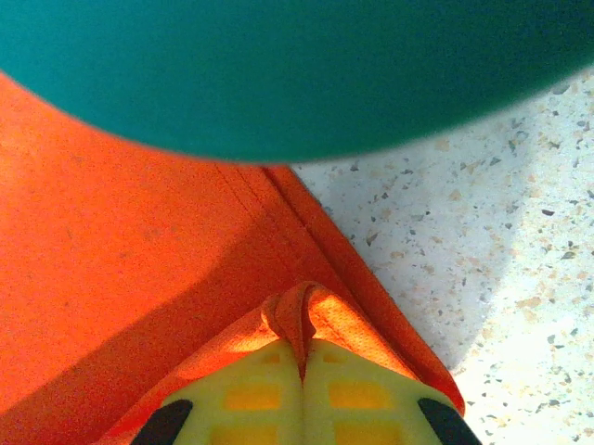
From the point at (488, 33), how far is the point at (438, 236)? (in centimetres) Leave out the unit.
Answer:
6.4
the depth at the point at (318, 207)? (in centimetres) Leave out the unit.
Answer:
12.9
What's the z-distance of the point at (535, 44) from the camera? (in centimetres) Leave out the unit.
Answer:
10.5
